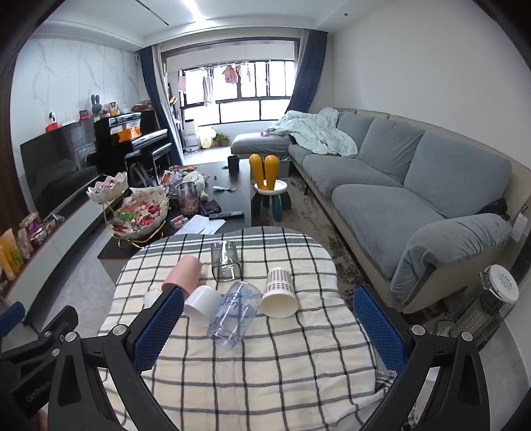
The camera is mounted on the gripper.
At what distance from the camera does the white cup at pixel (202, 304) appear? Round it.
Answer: Roughly 14 inches from the viewpoint.
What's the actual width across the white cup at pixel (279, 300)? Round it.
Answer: My estimate is 2 inches.
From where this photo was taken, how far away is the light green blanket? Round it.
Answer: Somewhere near 80 inches.
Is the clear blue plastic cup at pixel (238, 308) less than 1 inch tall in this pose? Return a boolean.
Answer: False
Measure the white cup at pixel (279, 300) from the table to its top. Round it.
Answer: It stands 3 inches high.
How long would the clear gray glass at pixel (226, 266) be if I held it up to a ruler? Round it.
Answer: Looks like 4 inches.
